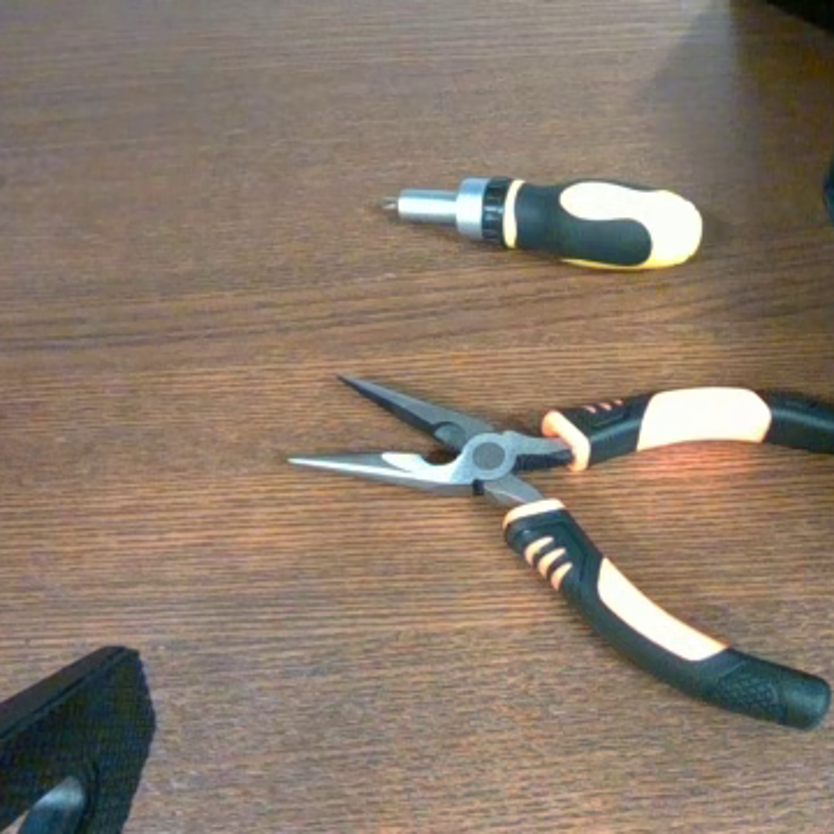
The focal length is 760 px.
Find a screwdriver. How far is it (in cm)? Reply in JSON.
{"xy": [608, 223], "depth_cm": 25.2}
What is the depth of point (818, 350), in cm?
25.2
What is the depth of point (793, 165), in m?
0.304
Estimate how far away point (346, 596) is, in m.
0.210
